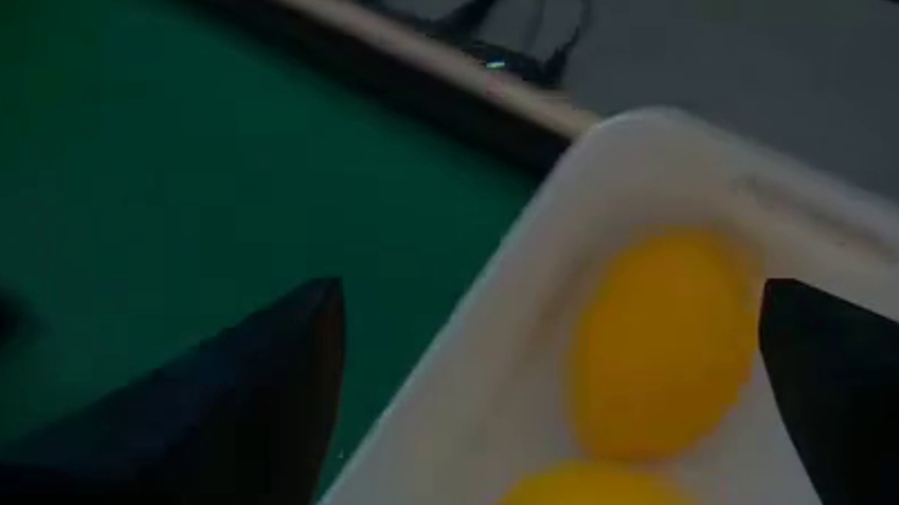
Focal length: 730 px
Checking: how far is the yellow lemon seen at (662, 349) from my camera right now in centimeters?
23 cm
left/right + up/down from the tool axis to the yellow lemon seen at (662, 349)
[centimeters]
4 cm to the right; 7 cm down
